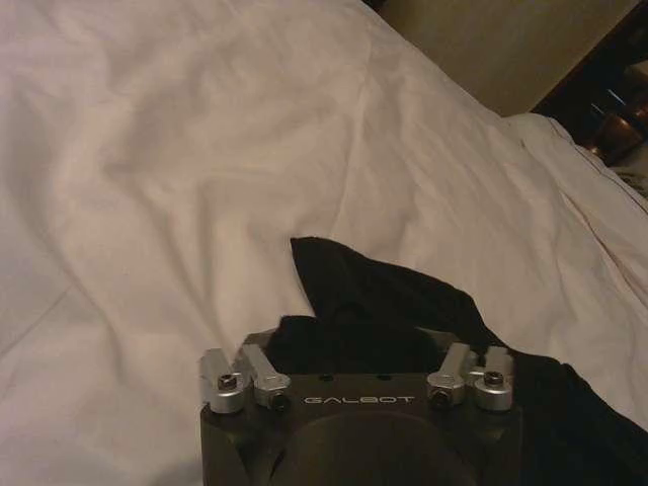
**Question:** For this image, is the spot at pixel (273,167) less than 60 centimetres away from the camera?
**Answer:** Yes.

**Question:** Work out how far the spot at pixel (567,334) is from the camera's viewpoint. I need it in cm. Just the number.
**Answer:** 48.8

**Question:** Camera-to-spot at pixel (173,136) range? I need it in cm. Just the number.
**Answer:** 30.0

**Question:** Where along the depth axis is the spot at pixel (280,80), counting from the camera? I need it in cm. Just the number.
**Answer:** 48.1

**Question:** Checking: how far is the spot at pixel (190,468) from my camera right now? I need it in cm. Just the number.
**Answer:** 16.7

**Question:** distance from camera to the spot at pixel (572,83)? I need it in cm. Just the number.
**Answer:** 295.5

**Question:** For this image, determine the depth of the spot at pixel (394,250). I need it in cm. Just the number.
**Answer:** 37.9

